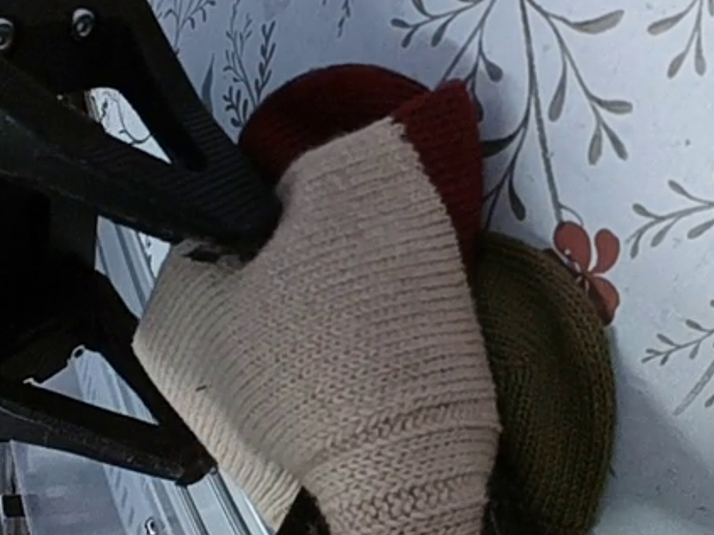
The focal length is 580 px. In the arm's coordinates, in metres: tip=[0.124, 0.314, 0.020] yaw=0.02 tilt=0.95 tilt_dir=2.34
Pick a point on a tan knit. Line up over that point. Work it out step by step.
Tan knit: at (338, 346)
Spot straight below the gripper: (471, 467)
Error right in the image: about 0.008 m (as if seen from straight overhead; perspective puts the point's pixel left of the landing spot)
Error up in the image: about 0.028 m
Image right, in the arm's axes = (cos(yaw), sin(yaw)) = (cos(0.02), sin(0.02)) = (1.000, 0.020)
Image up, in the arm's axes = (-sin(yaw), cos(yaw)) = (-0.020, 1.000)
Move = error right * image right + error up * image up = 0.008 * (1.000, 0.020) + 0.028 * (-0.020, 1.000) = (0.007, 0.028) m
Target = tip + move = (0.124, 0.314) + (0.007, 0.028) = (0.131, 0.342) m
Distance to move = sqrt(0.007^2 + 0.028^2) = 0.029 m
Lined up before the move (within 0.02 m)? 0.029 >= 0.02, so no
